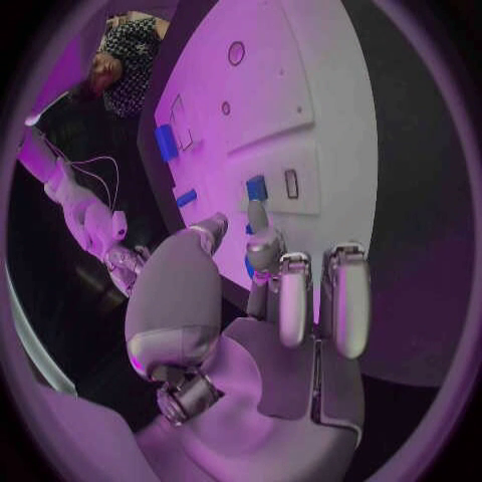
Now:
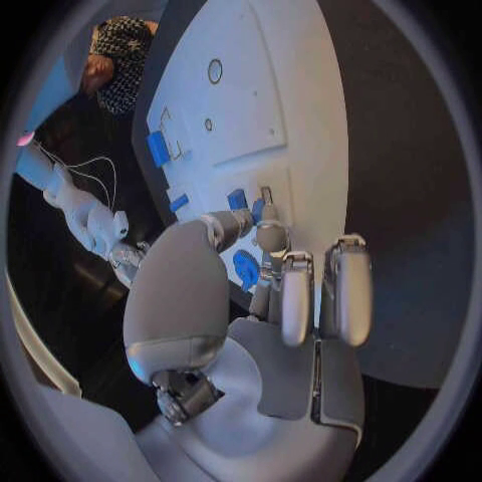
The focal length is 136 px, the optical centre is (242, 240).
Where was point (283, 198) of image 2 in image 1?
[309, 182]
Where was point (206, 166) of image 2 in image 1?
[219, 154]
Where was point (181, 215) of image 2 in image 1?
[186, 213]
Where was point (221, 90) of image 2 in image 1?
[242, 72]
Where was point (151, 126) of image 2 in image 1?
[159, 119]
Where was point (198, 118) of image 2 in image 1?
[214, 103]
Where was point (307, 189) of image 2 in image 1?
[336, 171]
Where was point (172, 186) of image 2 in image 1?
[178, 182]
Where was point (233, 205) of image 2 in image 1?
[252, 193]
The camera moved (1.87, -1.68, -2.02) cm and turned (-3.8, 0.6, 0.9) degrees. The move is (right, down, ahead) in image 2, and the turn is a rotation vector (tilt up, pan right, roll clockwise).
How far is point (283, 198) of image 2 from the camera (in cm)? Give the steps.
In image 1: (309, 182)
Lens distortion: too large to triangulate
Estimated depth ~ 12.8 cm
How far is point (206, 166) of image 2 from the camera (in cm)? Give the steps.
In image 1: (219, 154)
Lens distortion: too large to triangulate
Estimated depth ~ 18.2 cm
